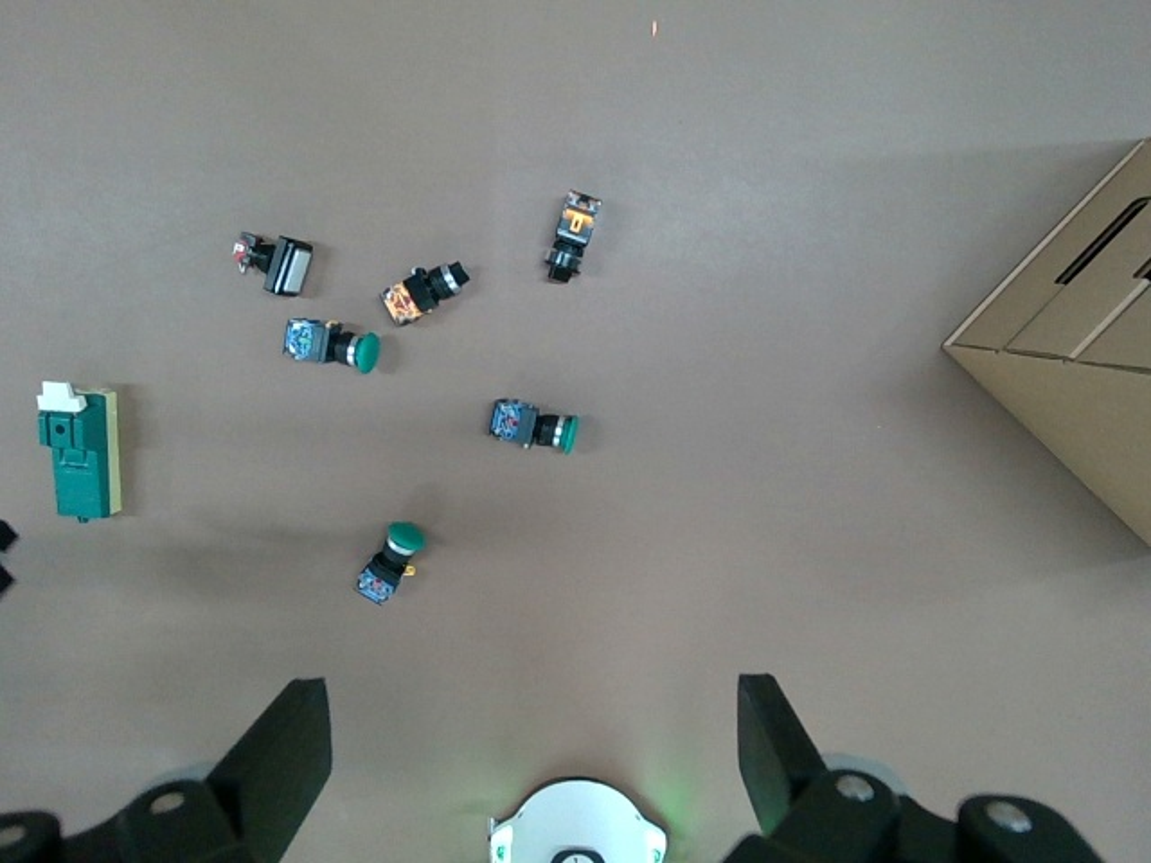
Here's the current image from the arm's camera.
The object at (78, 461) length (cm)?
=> approx. 12.8 centimetres
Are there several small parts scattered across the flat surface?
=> Yes, several small parts are spread over the surface.
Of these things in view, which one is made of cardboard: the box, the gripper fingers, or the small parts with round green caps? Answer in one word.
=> Box
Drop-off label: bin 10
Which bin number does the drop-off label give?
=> Bin 10
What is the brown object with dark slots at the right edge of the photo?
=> It is a cardboard box.
